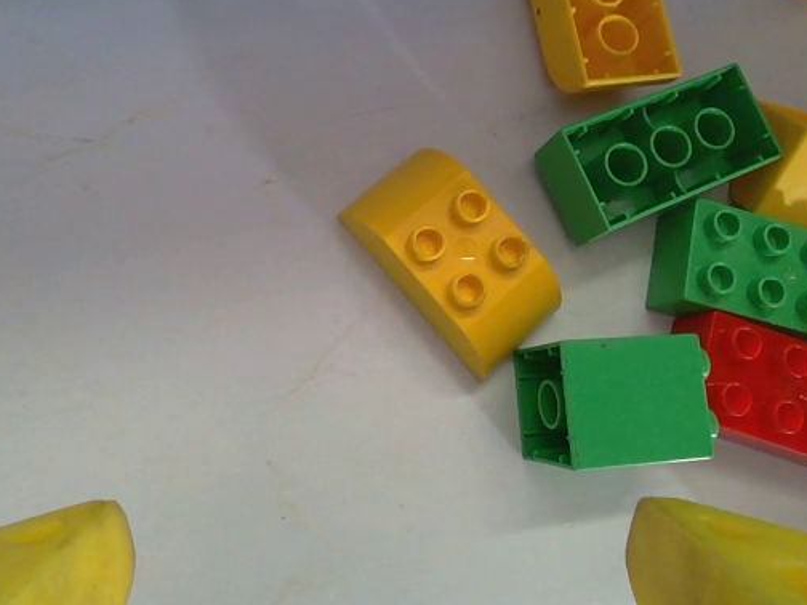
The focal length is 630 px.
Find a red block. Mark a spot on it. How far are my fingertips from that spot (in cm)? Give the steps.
Where the fingertips would meet: at (379, 532), depth ~ 9.4 cm
Red block: at (793, 399), depth ~ 17.6 cm
Ahead = object depth - fingertip depth = 17.6 - 9.4 = 8.2 cm
Right of the fingertips ~ 11.9 cm
Down from the fingertips ~ -0.6 cm
Distance = sqrt(ahead**2 + right**2 + down**2) = sqrt(8.2**2 + 11.9**2 + (-0.6)**2) = 14.5 cm
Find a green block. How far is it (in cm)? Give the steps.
Location: (601, 402)
Opposite edges: (519, 409), (704, 395)
Size in the image = sqrt((704 - 519)**2 + (409 - 395)**2) = 186 px
Physical size ~ 4.8 cm
Distance = focal length * physical size / size in the image = 630 * 4.8 / 186 = 16.3 cm
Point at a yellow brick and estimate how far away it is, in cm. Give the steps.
Location: (429, 223)
Opposite edges: (388, 176), (525, 335)
Size in the image = sqrt((525 - 388)**2 + (335 - 176)**2) = 210 px
Physical size ~ 5.9 cm
Distance = focal length * physical size / size in the image = 630 * 5.9 / 210 = 17.7 cm
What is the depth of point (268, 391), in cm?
17.4
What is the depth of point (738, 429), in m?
0.17
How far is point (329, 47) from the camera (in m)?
0.19
